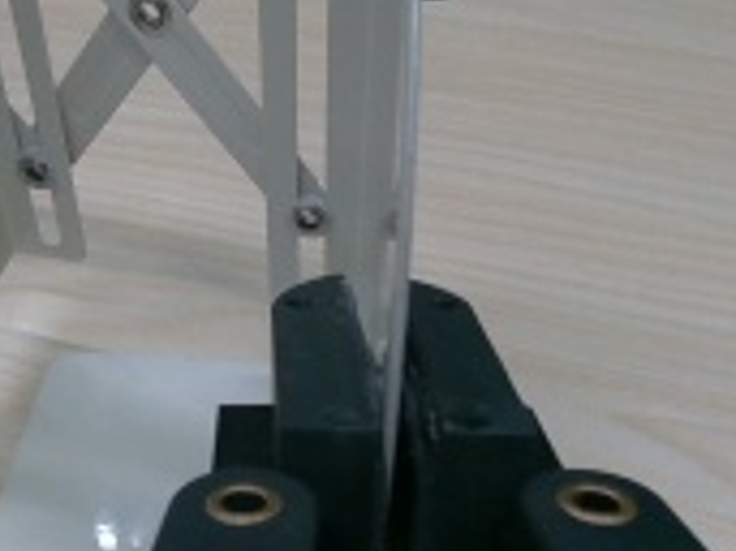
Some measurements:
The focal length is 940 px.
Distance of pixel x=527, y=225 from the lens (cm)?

32.1 centimeters

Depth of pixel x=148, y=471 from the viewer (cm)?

23.2 centimeters

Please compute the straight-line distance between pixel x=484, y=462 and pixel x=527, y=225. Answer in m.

0.250 meters

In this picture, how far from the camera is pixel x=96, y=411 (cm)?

24.5 centimeters

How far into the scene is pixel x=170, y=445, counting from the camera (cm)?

23.9 centimeters

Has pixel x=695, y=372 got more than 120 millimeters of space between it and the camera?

Yes

